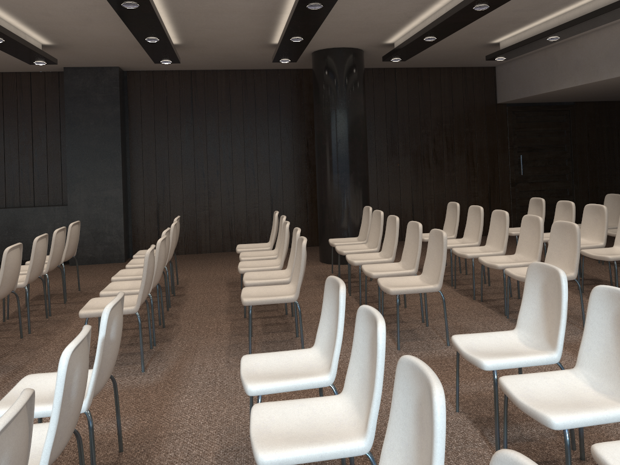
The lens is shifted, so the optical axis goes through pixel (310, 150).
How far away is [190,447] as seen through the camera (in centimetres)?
289

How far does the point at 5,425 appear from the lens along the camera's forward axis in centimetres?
137

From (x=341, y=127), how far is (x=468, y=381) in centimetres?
457

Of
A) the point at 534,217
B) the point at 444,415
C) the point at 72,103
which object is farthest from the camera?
the point at 72,103

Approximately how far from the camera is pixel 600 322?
2.52 m

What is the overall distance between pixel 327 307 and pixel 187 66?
21.8ft

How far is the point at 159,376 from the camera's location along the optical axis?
3.86m

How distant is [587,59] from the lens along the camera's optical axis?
7.42m

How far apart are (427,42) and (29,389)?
581 cm

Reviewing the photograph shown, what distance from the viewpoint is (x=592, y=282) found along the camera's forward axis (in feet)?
20.1

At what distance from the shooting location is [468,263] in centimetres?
747

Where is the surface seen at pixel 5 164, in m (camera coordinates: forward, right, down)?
(8.65, -4.96, 0.23)

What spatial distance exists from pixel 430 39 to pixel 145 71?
16.5 feet

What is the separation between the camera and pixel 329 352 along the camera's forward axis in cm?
282

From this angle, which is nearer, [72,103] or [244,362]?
[244,362]

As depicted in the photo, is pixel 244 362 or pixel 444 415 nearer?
pixel 444 415

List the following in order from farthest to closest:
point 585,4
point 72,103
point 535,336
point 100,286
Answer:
1. point 72,103
2. point 100,286
3. point 585,4
4. point 535,336

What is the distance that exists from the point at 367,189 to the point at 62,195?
16.4 feet

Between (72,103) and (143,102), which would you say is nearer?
(72,103)

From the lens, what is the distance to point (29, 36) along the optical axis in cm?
640

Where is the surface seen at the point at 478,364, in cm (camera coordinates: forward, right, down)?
(275, 87, 111)

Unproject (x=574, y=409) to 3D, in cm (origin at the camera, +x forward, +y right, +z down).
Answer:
(219, 109, 107)

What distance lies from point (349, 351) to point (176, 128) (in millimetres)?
5830
